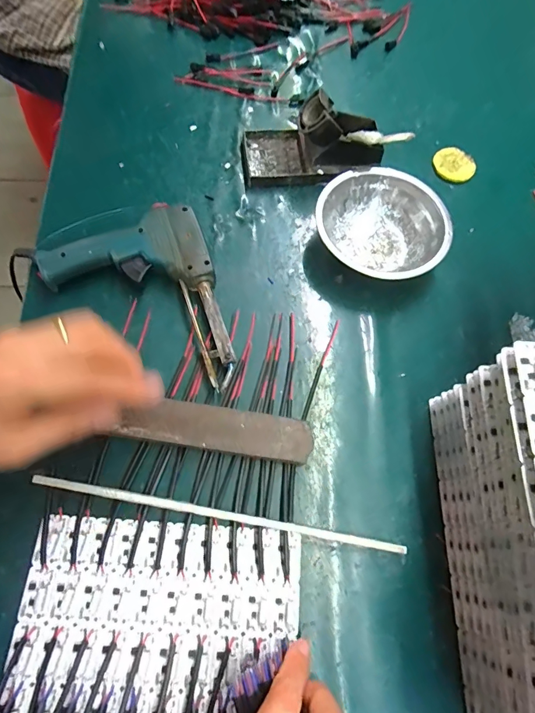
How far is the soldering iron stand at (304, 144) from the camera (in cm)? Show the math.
Endpoints: (241, 163), (374, 120)
Physical span ~ 14.9 cm
Span in pixels = sqrt((374 - 241)**2 + (163 - 120)**2) = 140 px
Focal length ~ 390 px
Distance = focal length * physical span / span in pixels = 390 * 14.9 / 140 = 41.5 cm
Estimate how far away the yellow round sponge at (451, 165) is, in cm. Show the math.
Endpoints: (432, 165), (476, 165)
Physical span ~ 5.2 cm
Span in pixels = 476 - 432 = 44 px
Distance = focal length * physical span / span in pixels = 390 * 5.2 / 44 = 46.1 cm
